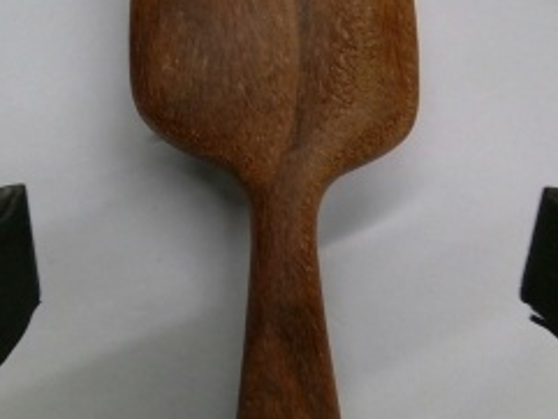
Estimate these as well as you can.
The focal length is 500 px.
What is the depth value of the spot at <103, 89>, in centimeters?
Approximately 16.2 centimeters

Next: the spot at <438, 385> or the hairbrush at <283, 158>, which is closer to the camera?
The hairbrush at <283, 158>

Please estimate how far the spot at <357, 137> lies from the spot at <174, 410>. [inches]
Approximately 3.5 inches

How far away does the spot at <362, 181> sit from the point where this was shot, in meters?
Approximately 0.169 meters

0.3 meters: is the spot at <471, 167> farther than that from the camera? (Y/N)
N

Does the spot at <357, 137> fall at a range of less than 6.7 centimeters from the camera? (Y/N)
N

